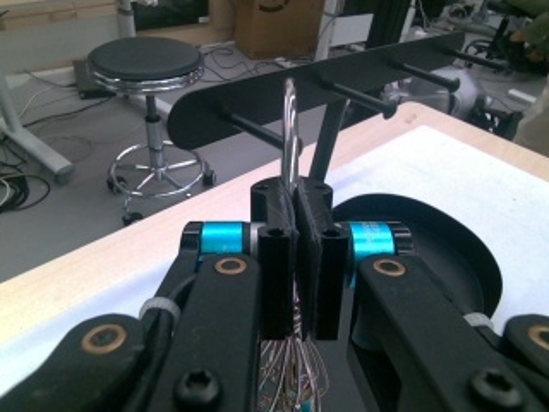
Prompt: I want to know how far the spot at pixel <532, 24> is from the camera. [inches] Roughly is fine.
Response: Approximately 100 in.

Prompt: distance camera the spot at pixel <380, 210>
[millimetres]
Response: I'd say 392 mm.

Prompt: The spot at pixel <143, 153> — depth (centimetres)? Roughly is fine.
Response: Roughly 149 cm from the viewpoint.

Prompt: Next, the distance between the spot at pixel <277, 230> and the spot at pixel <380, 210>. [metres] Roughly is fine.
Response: It's about 0.32 m.

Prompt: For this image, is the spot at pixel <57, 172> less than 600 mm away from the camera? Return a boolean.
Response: False

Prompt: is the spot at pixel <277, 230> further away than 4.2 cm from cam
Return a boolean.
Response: True

